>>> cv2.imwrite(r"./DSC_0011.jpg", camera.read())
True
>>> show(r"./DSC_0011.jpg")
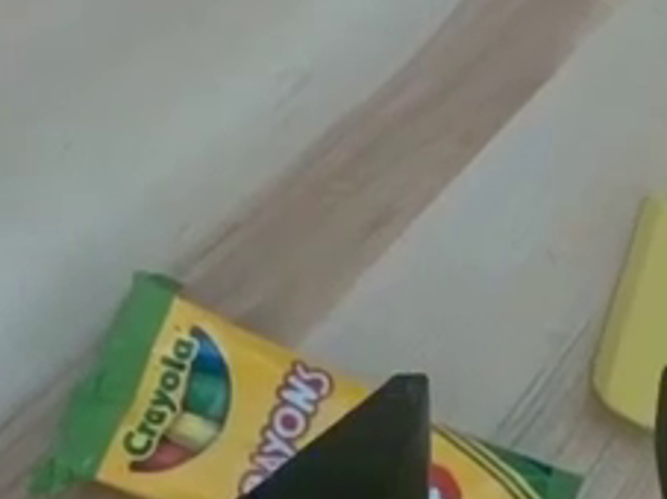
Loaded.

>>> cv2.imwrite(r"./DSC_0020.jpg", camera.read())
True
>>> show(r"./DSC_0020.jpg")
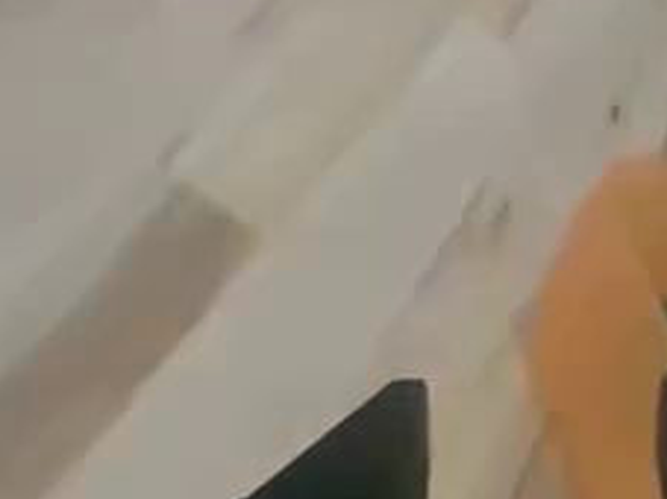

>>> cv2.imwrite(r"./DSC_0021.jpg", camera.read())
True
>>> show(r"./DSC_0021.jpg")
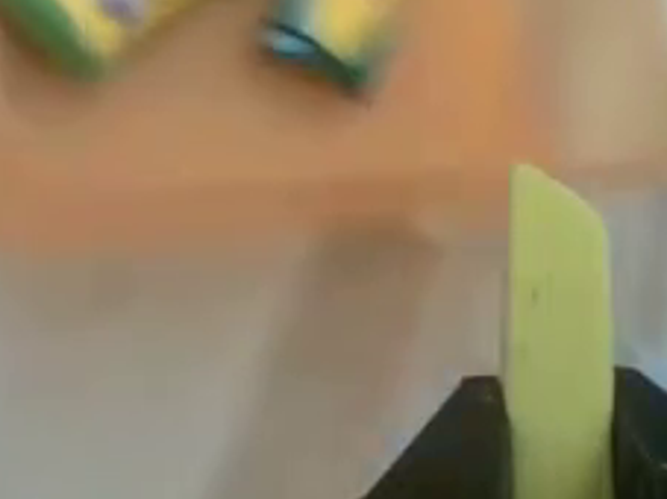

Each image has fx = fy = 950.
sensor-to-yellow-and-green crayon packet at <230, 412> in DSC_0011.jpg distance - 17.2 centimeters.
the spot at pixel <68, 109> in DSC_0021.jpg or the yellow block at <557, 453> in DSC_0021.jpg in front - The yellow block at <557, 453> in DSC_0021.jpg.
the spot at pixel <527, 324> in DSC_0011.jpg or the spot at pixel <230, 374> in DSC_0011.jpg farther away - The spot at pixel <527, 324> in DSC_0011.jpg.
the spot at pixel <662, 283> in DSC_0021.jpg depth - 39.9 centimeters.
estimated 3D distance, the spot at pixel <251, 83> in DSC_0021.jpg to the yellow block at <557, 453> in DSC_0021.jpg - 22.0 centimeters.
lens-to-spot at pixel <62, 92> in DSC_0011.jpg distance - 19.6 centimeters.
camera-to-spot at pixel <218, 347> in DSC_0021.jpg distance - 26.1 centimeters.
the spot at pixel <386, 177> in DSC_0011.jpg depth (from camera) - 21.0 centimeters.
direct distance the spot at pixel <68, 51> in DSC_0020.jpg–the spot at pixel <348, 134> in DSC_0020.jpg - 9.1 centimeters.
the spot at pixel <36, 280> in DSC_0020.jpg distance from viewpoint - 26.1 centimeters.
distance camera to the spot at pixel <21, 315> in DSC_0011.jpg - 18.4 centimeters.
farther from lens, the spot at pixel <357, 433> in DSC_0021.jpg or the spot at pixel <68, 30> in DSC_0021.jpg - The spot at pixel <357, 433> in DSC_0021.jpg.
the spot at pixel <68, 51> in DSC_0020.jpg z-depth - 30.7 centimeters.
